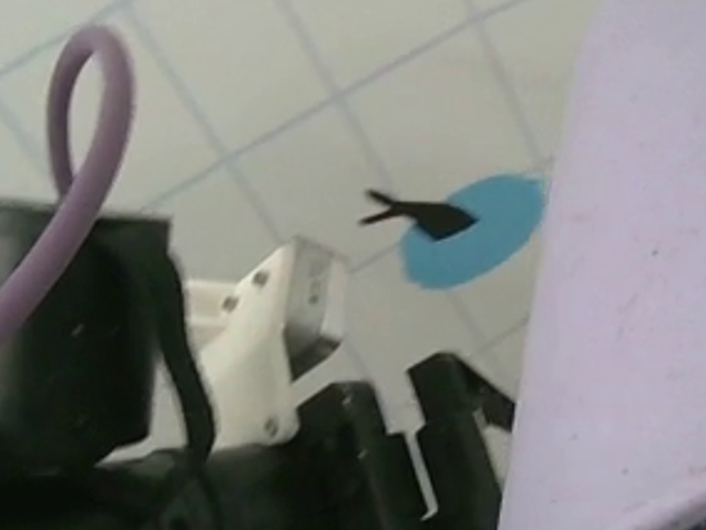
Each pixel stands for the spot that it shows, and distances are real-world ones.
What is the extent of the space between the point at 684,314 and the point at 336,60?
392 millimetres

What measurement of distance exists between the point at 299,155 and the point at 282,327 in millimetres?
156

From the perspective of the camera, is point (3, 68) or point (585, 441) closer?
point (585, 441)

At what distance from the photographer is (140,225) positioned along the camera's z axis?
252mm

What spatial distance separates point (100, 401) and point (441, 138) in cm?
27.6

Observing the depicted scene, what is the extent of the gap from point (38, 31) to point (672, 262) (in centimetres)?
38.3

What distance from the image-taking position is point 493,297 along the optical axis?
523mm

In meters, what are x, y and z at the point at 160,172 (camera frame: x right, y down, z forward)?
(-0.086, -0.042, 0.455)

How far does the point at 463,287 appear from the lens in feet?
1.695

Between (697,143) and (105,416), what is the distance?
182mm

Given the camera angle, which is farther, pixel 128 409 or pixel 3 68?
pixel 3 68

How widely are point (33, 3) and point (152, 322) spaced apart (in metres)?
0.217

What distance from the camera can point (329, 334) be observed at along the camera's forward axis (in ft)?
1.122

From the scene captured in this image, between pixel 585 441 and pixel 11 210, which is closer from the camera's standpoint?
pixel 585 441

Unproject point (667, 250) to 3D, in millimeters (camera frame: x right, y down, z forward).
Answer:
(29, -1, 87)

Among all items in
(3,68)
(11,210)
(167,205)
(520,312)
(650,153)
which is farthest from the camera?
(520,312)

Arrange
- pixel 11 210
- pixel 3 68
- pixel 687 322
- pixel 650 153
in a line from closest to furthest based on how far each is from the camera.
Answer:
pixel 687 322
pixel 650 153
pixel 11 210
pixel 3 68

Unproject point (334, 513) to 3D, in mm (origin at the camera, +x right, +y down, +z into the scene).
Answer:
(-5, 76, 303)

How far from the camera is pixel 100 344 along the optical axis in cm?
24.5

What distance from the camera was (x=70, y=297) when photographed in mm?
240

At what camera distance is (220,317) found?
0.353 meters

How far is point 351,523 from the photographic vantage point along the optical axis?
0.973 ft

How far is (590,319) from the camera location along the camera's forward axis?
0.293 feet
